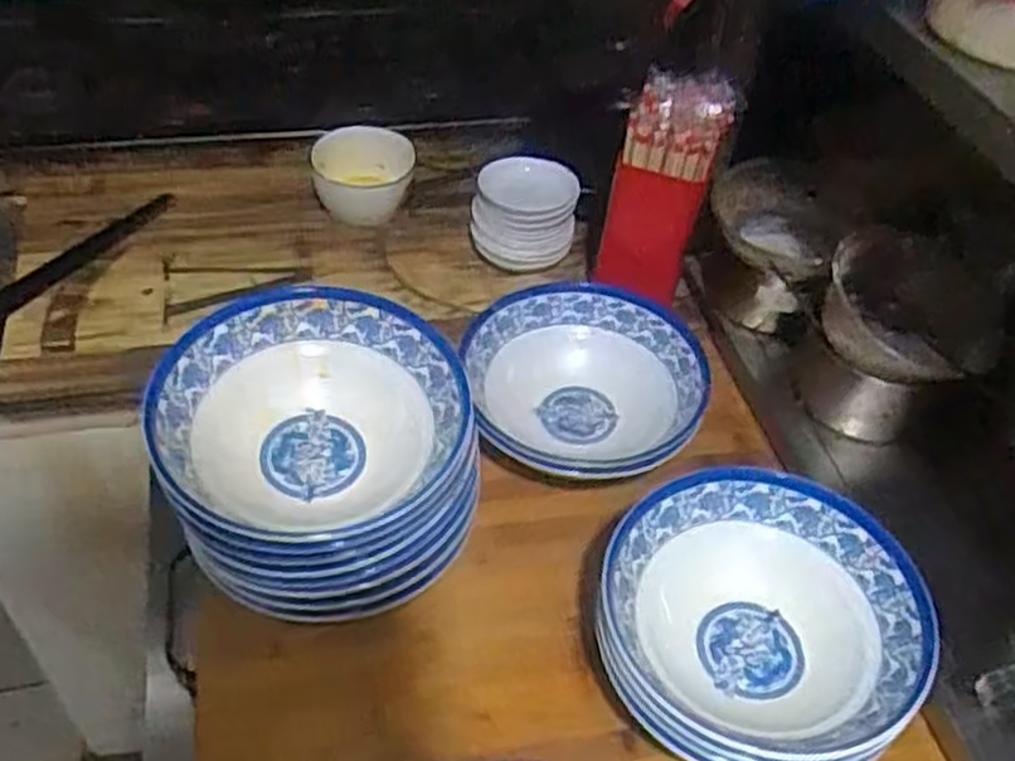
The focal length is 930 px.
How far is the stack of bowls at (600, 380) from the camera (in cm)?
74.9
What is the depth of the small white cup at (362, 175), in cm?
90.3
